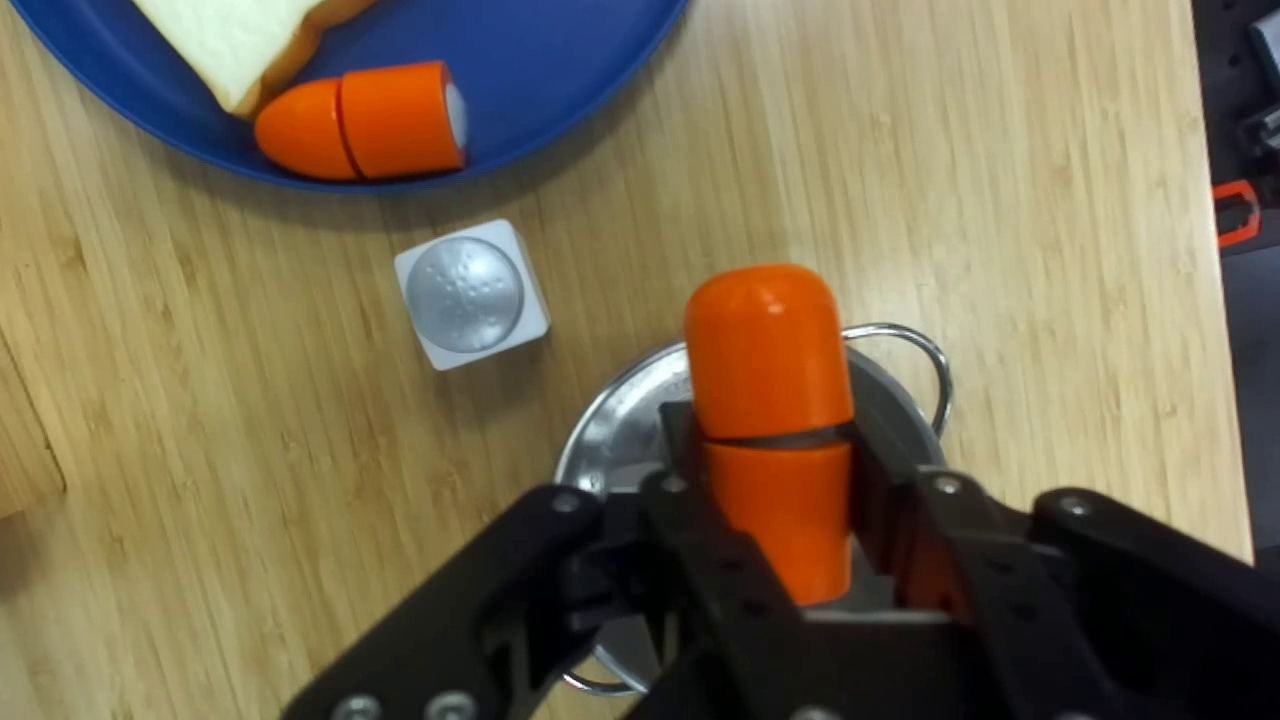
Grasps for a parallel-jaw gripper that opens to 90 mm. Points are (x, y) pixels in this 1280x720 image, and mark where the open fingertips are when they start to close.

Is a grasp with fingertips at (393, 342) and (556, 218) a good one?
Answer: Yes

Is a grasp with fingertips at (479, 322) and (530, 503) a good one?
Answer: No

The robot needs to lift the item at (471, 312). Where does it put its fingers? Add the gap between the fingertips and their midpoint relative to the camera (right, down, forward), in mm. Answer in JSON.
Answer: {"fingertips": [[459, 195], [504, 387]], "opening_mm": 59, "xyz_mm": [-48, -21, 223]}

